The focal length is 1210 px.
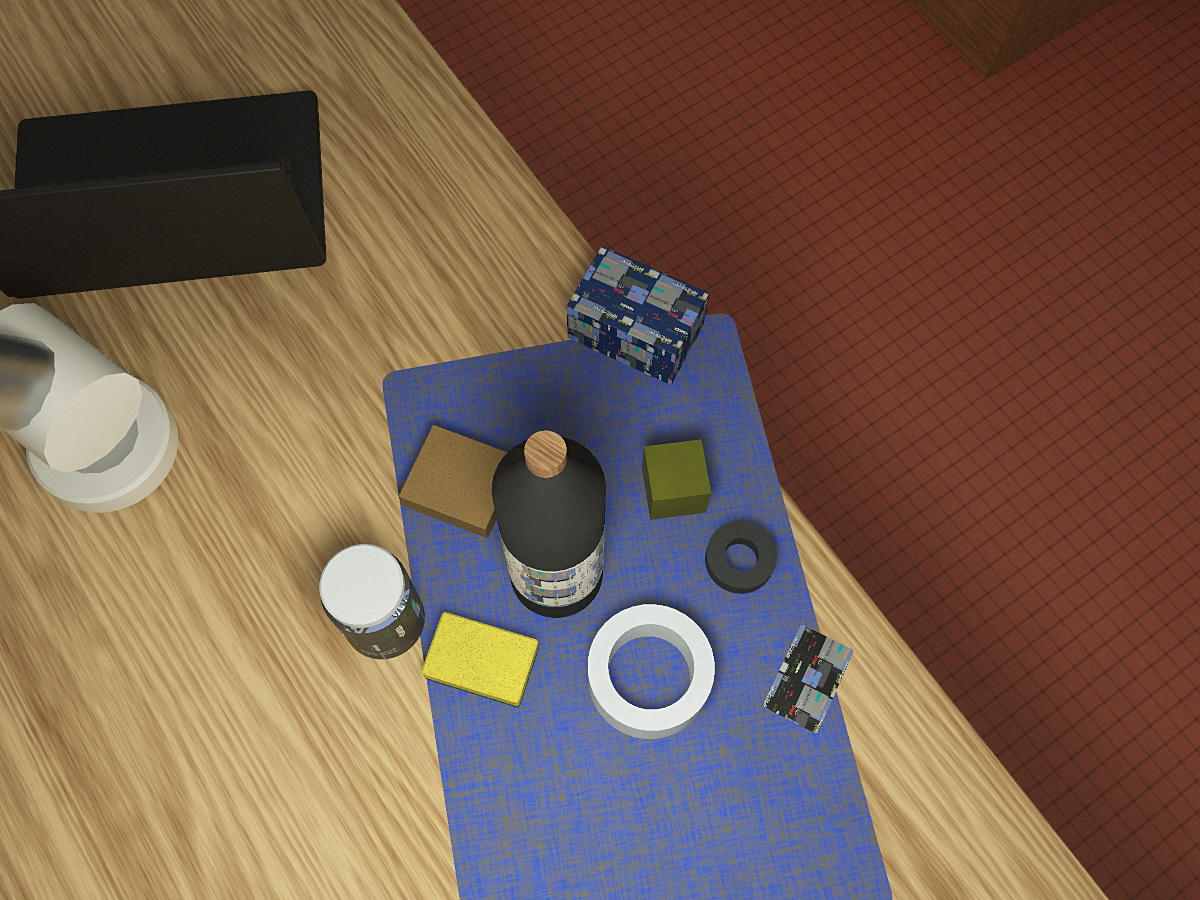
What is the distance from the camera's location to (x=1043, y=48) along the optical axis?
2.16 meters

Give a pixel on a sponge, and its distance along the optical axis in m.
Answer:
(480, 659), 1.088 m

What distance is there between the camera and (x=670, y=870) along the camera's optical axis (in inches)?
41.23

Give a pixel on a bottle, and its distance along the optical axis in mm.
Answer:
(551,523), 901 mm

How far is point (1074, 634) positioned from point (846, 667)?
2.626 feet

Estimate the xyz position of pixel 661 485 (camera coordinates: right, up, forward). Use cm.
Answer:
(5.7, -3.3, 112.1)

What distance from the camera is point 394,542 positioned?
3.793 feet

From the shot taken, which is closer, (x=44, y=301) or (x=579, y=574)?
(x=579, y=574)

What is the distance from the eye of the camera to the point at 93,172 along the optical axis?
4.248 ft

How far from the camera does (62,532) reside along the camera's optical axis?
115.7 cm

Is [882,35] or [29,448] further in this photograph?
[882,35]

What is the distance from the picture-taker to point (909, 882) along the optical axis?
104.5 cm

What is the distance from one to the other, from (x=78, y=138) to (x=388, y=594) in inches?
26.55

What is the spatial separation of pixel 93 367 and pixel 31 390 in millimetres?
56

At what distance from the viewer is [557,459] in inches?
33.65

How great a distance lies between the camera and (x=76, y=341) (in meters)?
1.04

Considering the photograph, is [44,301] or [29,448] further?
[44,301]

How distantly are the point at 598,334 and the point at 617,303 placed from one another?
1.55 inches

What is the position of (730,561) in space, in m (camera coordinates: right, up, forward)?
(0.124, -0.106, 1.151)
